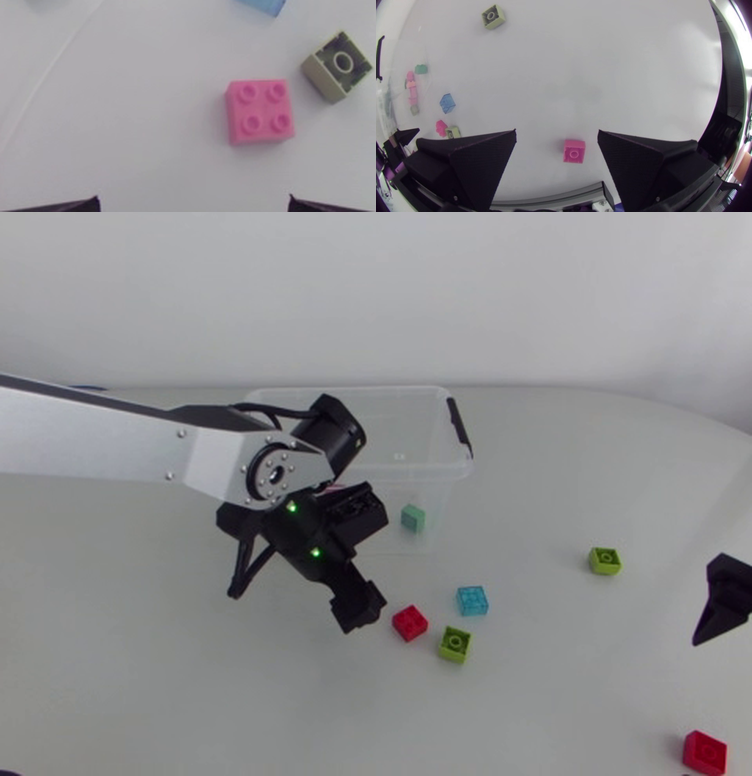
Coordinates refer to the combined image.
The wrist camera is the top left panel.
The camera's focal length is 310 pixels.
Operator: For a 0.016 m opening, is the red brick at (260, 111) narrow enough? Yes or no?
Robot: no
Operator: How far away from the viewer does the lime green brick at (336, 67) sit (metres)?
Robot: approx. 0.164 m
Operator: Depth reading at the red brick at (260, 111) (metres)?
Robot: approx. 0.160 m
